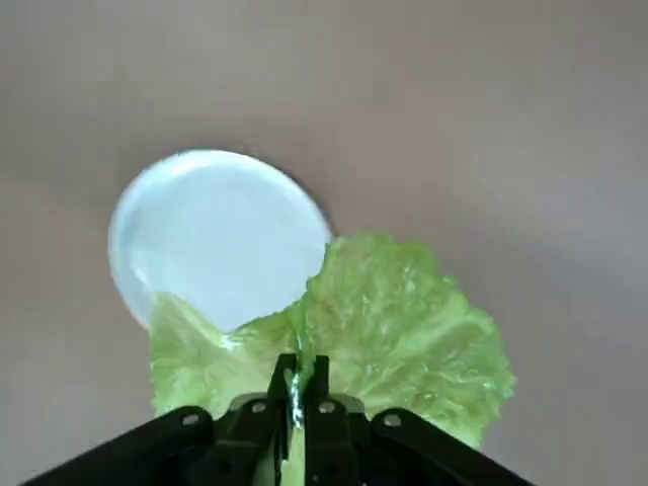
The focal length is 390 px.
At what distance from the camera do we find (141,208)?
12.86 inches

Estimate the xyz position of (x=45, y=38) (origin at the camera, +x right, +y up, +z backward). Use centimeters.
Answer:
(-21.8, 16.3, -30.3)

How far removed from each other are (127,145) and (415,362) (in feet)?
0.943

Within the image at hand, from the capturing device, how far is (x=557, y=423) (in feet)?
1.260

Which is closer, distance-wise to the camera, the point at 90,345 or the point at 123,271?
the point at 123,271

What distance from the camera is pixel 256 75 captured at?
0.995ft

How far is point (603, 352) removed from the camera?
359mm

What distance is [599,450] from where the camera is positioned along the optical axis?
39.1cm

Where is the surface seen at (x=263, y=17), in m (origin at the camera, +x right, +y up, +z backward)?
(-0.046, 0.172, -0.291)

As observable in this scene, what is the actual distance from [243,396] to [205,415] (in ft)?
0.044

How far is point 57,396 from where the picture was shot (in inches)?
15.92

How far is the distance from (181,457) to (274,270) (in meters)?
0.243

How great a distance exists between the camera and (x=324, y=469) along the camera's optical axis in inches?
3.04

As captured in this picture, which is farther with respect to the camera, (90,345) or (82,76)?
(90,345)

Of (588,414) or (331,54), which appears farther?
(588,414)

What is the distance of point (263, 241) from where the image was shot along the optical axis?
33.1 cm

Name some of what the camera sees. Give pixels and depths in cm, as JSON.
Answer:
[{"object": "lettuce", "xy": [405, 334], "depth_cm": 17.9}]

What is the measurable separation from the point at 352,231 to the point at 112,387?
0.293 meters
